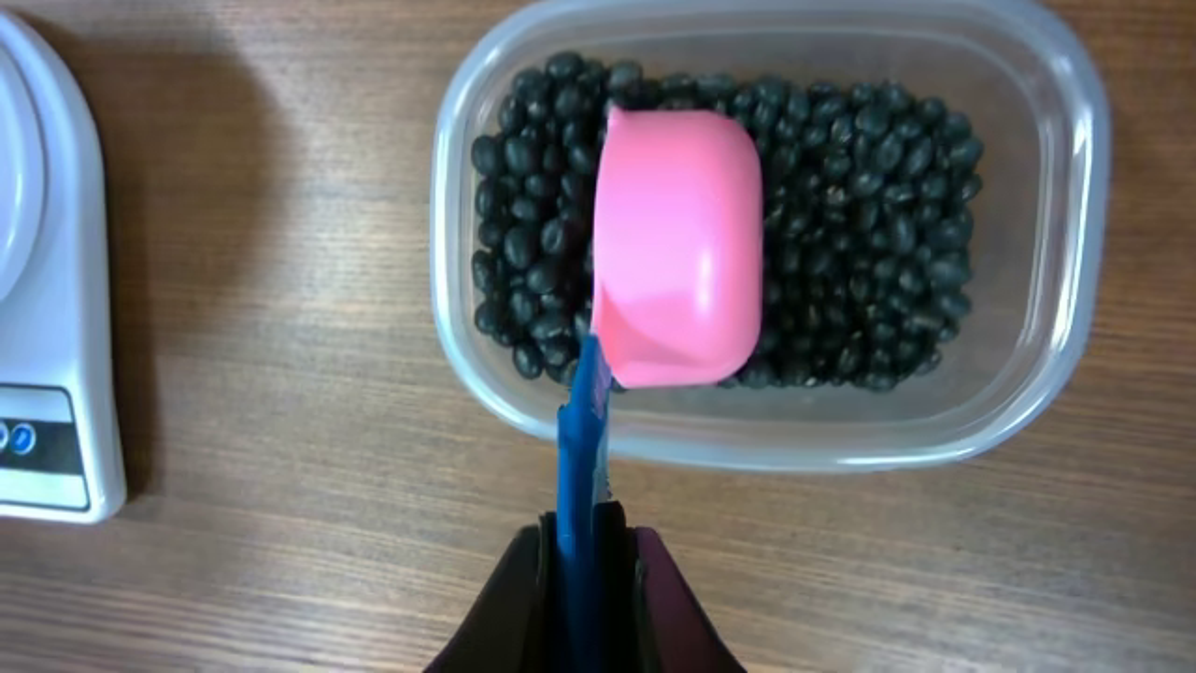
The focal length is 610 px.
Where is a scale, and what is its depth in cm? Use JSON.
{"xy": [60, 440], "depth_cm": 24.8}
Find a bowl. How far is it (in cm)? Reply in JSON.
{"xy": [985, 55], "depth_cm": 14.3}
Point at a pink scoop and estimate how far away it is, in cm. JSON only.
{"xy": [679, 230], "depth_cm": 13.5}
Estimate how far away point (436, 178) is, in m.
0.157
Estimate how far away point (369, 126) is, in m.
0.236
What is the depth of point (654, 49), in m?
0.159
